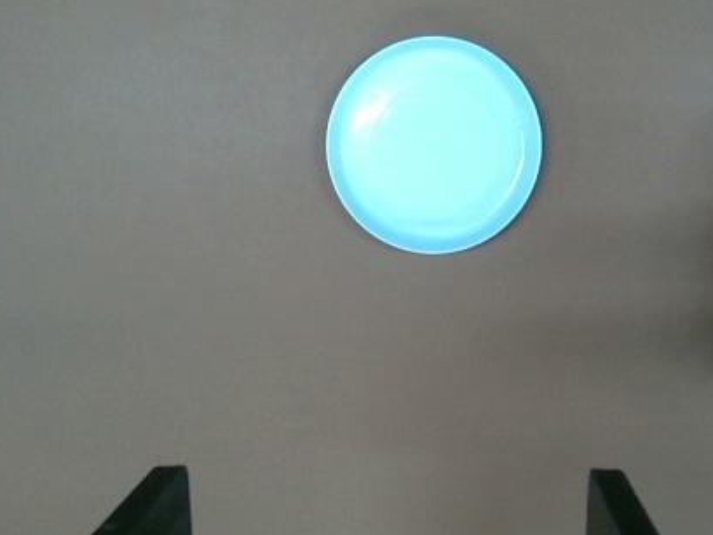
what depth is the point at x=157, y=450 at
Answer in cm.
67.6 cm, roughly.
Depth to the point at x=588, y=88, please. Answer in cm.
That's 56.6 cm.
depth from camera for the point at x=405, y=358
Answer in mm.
Depth: 628 mm.
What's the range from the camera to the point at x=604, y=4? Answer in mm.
Looks like 553 mm.
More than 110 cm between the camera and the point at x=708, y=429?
Nope.
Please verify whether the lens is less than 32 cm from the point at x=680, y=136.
Nope.
